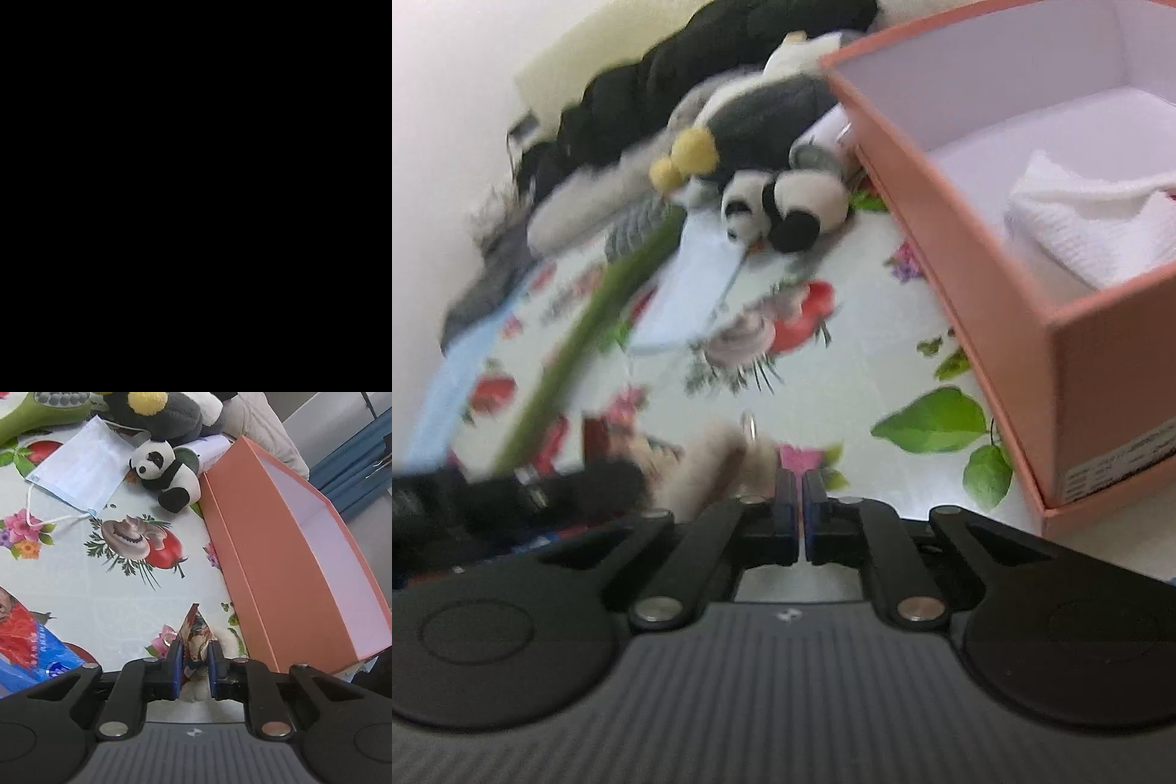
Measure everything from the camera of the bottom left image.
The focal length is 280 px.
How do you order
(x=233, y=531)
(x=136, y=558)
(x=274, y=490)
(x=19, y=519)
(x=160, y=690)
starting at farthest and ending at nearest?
(x=233, y=531)
(x=274, y=490)
(x=136, y=558)
(x=19, y=519)
(x=160, y=690)

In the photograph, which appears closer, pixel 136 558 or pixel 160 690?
pixel 160 690

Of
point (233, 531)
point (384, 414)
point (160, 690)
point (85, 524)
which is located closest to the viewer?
point (160, 690)

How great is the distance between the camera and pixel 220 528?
373mm

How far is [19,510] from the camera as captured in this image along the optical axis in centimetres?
21.5

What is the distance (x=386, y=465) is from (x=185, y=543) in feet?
6.92

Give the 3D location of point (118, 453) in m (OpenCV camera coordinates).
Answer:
(-0.110, -0.190, 0.346)

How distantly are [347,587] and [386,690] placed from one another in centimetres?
131.6

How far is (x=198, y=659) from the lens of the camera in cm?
13.9

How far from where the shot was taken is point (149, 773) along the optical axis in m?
0.05

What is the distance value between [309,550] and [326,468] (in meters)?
2.52

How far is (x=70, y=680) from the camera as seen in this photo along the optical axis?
0.08m

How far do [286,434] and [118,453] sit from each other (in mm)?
1053

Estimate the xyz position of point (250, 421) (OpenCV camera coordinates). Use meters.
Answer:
(0.163, -0.500, 0.711)

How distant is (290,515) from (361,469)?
92.68 inches

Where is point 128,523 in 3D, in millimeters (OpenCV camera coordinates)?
(-77, -73, 301)

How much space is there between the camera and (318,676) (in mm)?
85

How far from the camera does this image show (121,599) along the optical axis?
0.811ft

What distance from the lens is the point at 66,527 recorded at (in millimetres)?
244

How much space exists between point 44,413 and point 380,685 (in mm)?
1907

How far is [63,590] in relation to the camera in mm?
213

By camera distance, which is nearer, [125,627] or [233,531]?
[125,627]

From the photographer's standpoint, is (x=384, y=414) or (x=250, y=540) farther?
(x=384, y=414)
